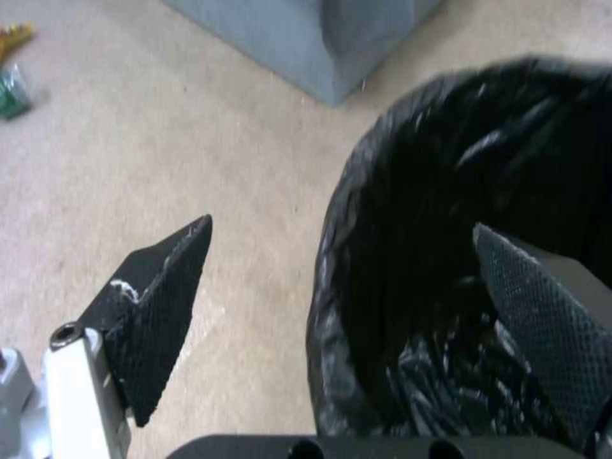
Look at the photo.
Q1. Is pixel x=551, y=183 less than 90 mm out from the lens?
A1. no

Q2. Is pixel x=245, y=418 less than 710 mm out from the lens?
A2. yes

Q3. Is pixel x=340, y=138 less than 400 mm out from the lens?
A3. no

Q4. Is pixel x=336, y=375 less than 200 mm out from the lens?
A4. yes

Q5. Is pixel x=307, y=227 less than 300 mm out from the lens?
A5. no

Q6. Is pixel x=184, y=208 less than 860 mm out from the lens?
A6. yes

